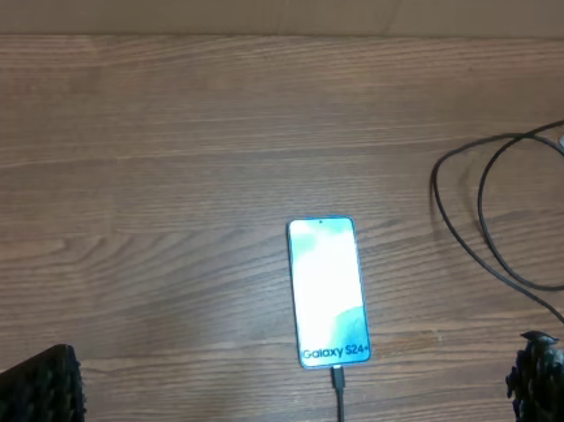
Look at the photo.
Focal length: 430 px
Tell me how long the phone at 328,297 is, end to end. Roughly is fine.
close to 15 centimeters
